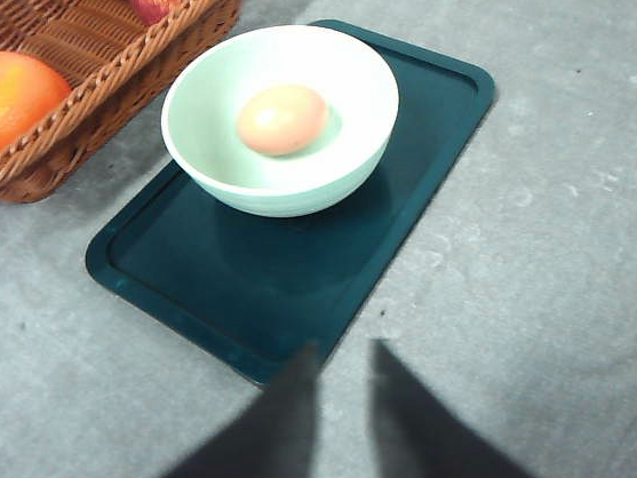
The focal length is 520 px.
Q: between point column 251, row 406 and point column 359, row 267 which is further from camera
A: Point column 359, row 267
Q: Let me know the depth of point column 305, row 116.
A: 31.4 cm
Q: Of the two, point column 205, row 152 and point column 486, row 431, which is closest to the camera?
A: Point column 486, row 431
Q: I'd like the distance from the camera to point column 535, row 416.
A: 25.0 cm
